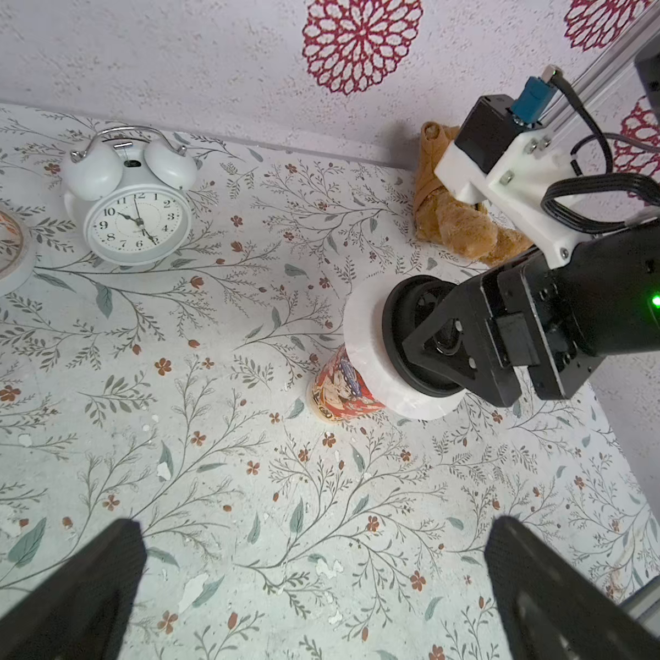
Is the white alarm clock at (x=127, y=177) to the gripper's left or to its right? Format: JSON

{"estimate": "left"}

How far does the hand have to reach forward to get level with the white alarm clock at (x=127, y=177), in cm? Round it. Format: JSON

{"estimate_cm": 28}

